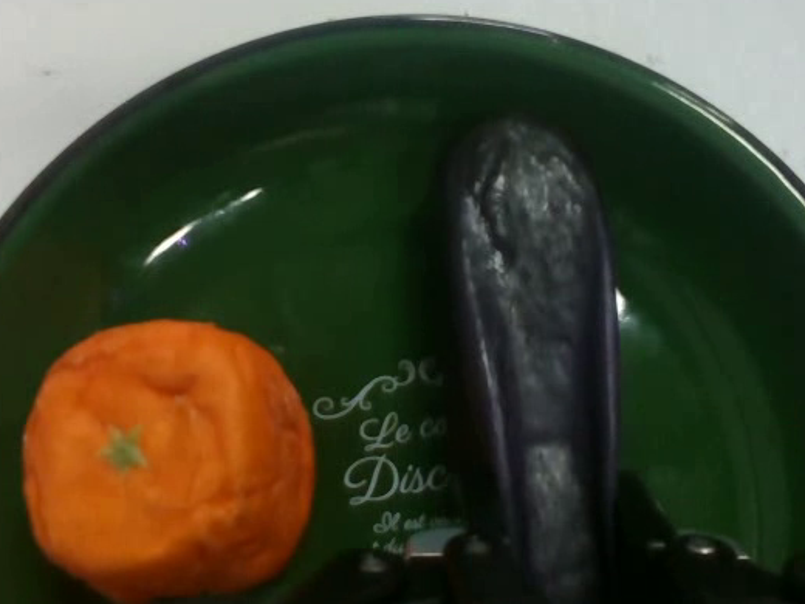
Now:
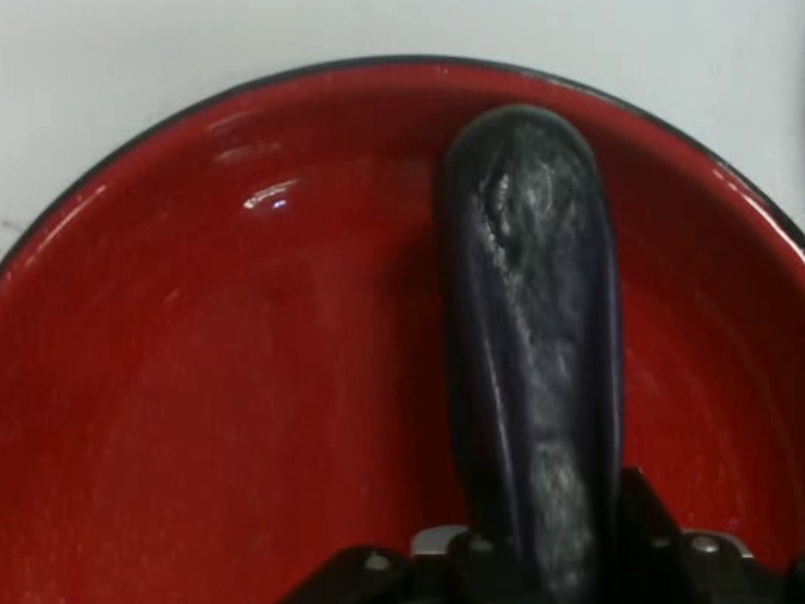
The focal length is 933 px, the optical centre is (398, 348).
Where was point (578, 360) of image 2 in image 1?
moved
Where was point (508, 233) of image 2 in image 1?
moved
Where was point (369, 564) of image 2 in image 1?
on the gripper
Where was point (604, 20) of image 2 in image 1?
out of view
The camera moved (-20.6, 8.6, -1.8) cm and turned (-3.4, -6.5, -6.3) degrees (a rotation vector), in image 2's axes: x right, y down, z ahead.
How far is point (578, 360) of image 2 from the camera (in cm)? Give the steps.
Match in image 1: it moved, so can't triangulate
Depth by eye ≈ 17.5 cm
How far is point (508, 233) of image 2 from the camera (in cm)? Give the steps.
Match in image 1: it moved, so can't triangulate
Depth by eye ≈ 17.8 cm
